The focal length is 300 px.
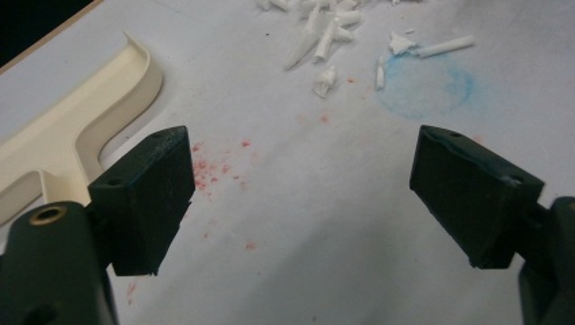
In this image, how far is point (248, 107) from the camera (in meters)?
0.180

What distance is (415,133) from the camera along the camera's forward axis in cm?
13.7

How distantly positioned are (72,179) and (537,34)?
27.9 cm

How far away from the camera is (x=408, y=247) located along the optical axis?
11.3 cm

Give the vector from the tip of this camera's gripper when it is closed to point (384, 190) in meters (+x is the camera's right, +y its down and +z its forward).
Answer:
(0.037, 0.017, 0.020)

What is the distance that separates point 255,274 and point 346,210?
48 mm

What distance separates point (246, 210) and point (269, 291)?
0.130ft

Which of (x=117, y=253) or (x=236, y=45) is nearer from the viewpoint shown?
(x=117, y=253)

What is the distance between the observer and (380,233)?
119mm

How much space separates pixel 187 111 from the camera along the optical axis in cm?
19.6

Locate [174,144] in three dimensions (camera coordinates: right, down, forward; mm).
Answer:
(-35, -6, 92)

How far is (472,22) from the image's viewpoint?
162 millimetres

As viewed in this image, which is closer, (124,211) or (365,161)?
(124,211)

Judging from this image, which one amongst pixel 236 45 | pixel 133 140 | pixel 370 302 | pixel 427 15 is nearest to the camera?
pixel 370 302

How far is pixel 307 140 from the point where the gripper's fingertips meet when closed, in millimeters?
47

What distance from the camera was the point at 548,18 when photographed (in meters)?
0.149

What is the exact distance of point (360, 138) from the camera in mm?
145

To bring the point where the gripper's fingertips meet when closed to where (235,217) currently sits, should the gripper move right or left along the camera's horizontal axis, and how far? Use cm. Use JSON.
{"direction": "left", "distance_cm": 3.0}

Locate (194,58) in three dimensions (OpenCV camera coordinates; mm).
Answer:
(-72, -81, 227)

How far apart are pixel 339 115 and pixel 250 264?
8.7 cm

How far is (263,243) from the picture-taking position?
0.132 m

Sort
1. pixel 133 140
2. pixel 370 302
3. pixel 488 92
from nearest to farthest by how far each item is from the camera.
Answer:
1. pixel 370 302
2. pixel 488 92
3. pixel 133 140

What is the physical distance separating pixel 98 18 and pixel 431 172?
39.6 centimetres

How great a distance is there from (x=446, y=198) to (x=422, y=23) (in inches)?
5.18

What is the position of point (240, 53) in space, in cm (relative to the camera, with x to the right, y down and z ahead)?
(-3.4, -7.9, 21.2)

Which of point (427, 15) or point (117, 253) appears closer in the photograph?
point (117, 253)

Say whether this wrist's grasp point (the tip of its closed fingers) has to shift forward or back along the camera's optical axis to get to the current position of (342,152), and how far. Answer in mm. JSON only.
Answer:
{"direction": "forward", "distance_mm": 36}
